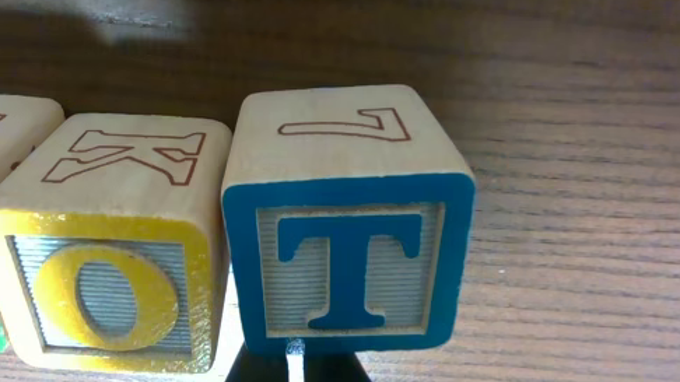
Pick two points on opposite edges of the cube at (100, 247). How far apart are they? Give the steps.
Actual size ≈ 4.1 cm
Endpoints: (98, 370), (103, 115)
Apparent size = √((103 - 98)² + (370 - 115)²) = 255 px
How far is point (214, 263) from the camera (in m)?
0.061
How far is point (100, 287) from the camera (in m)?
0.061
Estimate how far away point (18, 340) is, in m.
0.064
